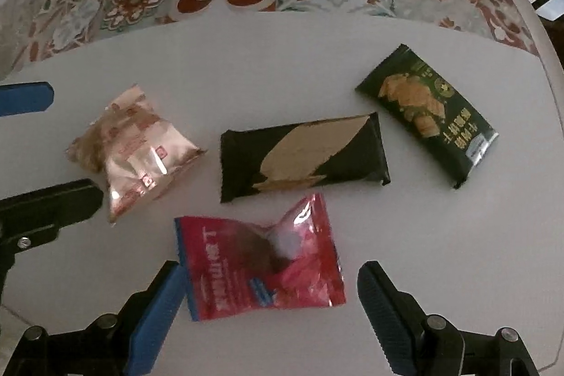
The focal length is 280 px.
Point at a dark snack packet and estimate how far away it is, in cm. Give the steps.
Location: (329, 151)
Opposite edges: (221, 166), (382, 148)
Size in the image = √((382 - 221)² + (166 - 148)²) = 162 px
True size ≈ 8.8 cm
Distance = focal length × true size / size in the image = 280 × 8.8 / 162 = 15.2 cm
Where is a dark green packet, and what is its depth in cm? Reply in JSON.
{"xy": [403, 83], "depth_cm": 14.5}
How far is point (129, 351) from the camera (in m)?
0.061
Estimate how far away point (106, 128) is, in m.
0.136
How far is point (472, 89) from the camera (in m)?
0.149
